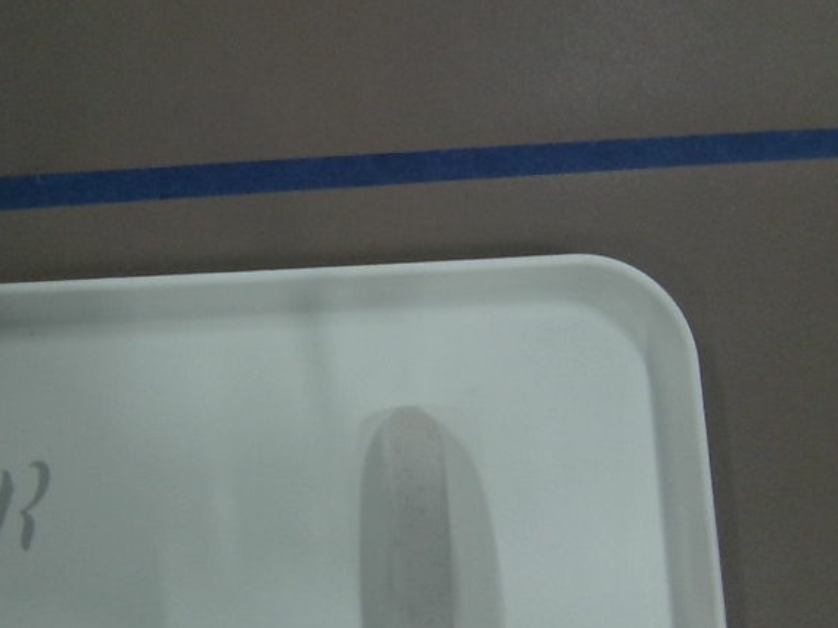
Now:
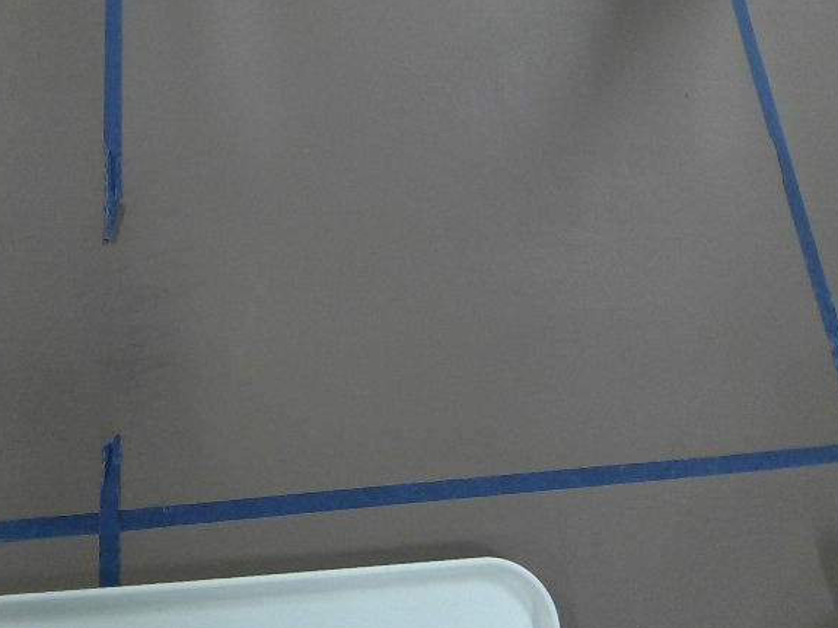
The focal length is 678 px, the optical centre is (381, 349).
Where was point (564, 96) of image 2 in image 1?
out of view
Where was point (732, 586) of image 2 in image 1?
out of view
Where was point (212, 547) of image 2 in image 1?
[119, 240]
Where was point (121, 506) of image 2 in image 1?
out of view
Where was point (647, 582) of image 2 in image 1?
[830, 312]
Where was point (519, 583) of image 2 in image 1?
[629, 303]
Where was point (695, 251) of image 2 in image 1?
out of view
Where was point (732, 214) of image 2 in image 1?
out of view
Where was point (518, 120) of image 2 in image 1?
out of view
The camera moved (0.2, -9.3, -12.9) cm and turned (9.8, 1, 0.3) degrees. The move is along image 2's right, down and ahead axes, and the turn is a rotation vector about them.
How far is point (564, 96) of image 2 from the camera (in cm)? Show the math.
In image 1: out of view, so can't triangulate
Depth by eye ~ 41.0 cm
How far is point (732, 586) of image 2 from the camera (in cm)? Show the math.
In image 1: out of view, so can't triangulate
Depth by eye ~ 34.2 cm
